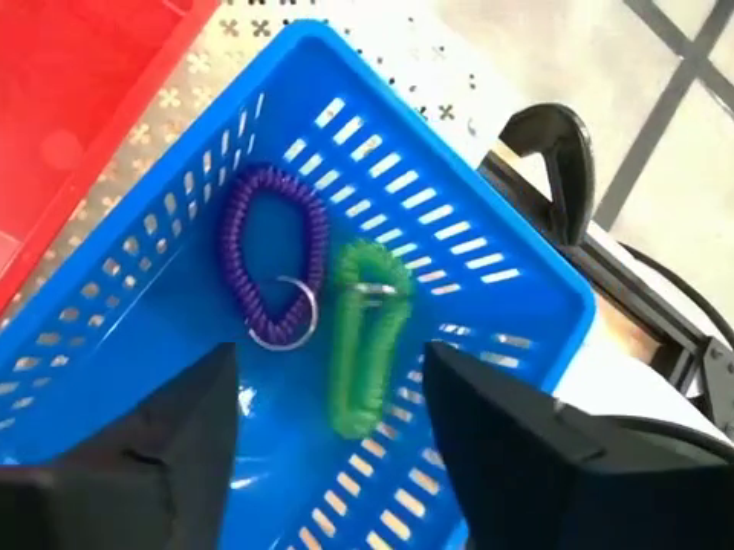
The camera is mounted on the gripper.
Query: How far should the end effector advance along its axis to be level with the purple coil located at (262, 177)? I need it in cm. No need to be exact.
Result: 6 cm
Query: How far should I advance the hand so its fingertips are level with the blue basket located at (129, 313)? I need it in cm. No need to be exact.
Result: 4 cm
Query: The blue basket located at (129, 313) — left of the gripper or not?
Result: yes
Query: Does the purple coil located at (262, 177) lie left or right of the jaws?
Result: left
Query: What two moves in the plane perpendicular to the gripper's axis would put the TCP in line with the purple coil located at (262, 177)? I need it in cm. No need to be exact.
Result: left: 2 cm; up: 3 cm
